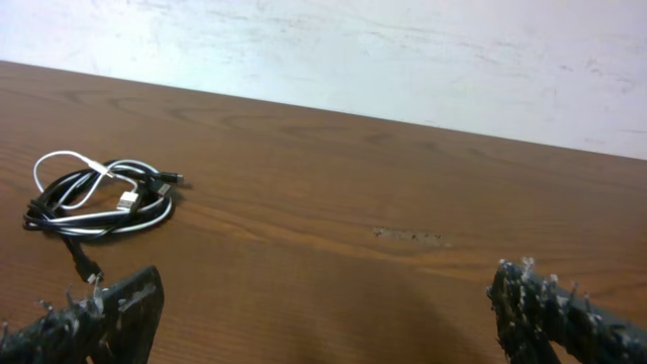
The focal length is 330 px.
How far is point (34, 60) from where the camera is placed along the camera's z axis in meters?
0.647

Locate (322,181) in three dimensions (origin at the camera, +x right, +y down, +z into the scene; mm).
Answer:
(3, 1, 413)

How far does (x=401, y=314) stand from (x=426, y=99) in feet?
1.336

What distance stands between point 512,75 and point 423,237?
0.355 m

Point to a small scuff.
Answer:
(410,236)

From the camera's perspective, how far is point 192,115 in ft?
1.744

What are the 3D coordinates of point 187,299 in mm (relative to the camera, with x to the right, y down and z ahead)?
(-106, 95, 259)

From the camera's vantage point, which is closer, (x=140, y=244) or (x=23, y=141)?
(x=140, y=244)

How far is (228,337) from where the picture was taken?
23.7 cm

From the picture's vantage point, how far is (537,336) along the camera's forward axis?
3.09 inches

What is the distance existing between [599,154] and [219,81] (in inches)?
26.78

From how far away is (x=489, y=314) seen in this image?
0.272 metres

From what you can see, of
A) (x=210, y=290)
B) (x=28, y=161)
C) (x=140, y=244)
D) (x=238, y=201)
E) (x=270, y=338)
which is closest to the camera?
(x=270, y=338)

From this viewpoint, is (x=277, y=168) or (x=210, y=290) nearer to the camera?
(x=210, y=290)

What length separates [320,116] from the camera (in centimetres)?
57.5

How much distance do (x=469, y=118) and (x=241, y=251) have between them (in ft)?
1.521

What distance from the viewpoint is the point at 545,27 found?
48.4cm

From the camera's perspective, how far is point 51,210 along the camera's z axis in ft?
0.970
